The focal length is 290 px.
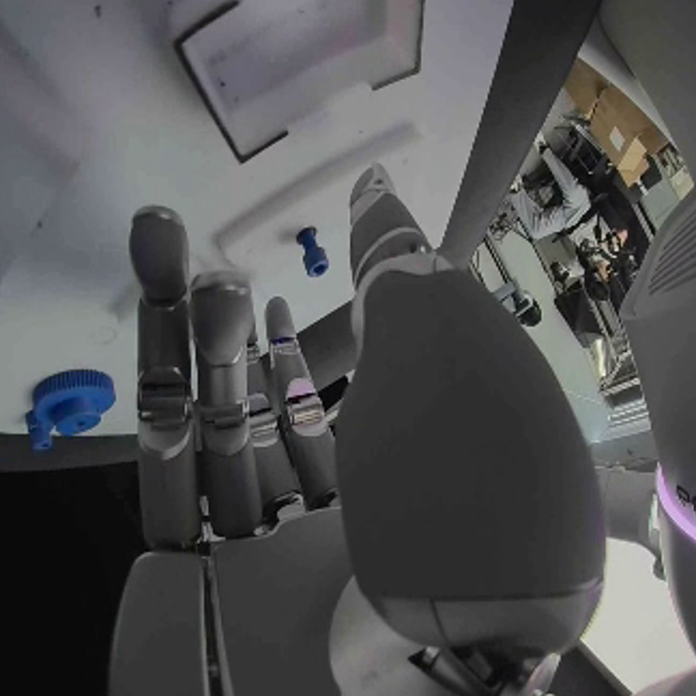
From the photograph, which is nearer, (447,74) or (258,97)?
(258,97)

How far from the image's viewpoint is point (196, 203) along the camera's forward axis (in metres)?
0.109

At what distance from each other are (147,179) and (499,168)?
0.840 feet

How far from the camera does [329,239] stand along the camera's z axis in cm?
17.4

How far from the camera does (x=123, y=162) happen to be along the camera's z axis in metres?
0.075

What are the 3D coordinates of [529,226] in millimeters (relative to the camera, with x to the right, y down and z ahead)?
(1513, -805, 2038)

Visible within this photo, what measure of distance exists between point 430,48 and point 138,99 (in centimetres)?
11.3

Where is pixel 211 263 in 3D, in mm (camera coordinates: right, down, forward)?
(-74, -36, 143)

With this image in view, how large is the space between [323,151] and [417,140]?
52 millimetres

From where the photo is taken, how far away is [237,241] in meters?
0.135

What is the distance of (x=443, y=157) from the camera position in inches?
6.48

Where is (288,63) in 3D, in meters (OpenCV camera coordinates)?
(-0.017, -0.063, 0.064)

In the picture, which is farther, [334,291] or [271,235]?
[334,291]

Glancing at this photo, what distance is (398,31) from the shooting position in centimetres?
6.6

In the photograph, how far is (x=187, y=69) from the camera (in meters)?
0.051

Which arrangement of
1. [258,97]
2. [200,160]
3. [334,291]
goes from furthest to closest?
[334,291]
[200,160]
[258,97]

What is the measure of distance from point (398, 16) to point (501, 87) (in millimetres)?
114

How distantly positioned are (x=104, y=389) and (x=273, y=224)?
6.02 inches

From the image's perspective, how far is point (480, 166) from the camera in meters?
0.199

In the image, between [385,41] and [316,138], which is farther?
[316,138]

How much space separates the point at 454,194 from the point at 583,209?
2680 mm

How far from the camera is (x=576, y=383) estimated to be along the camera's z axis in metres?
2.900

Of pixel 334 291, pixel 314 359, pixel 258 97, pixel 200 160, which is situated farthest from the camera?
pixel 314 359
